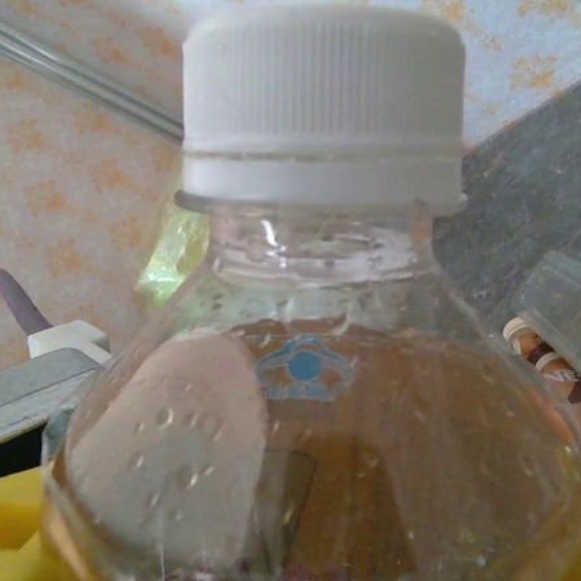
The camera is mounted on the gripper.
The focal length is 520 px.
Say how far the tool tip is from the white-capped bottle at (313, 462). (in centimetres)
3.8 centimetres.

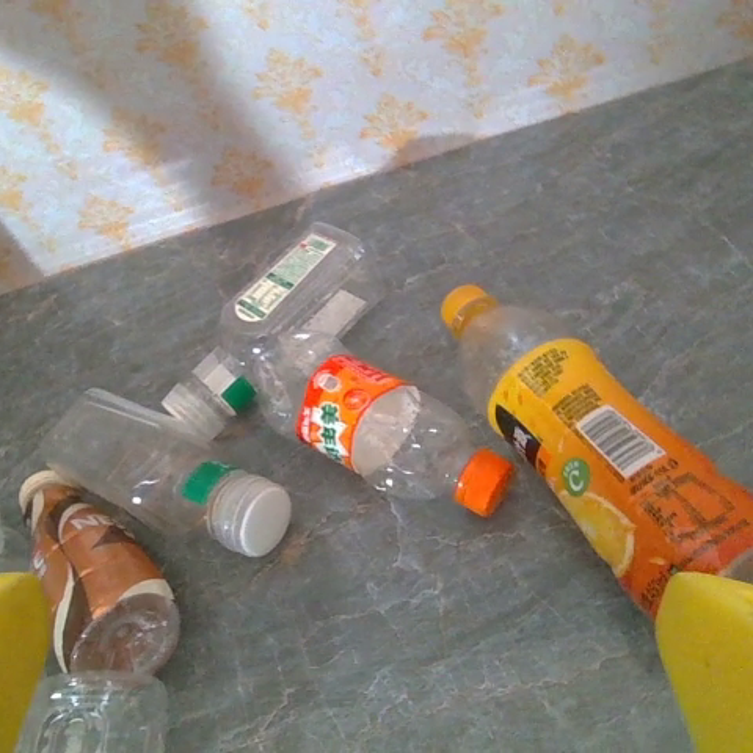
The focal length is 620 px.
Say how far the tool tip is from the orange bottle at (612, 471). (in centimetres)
18.5 centimetres.

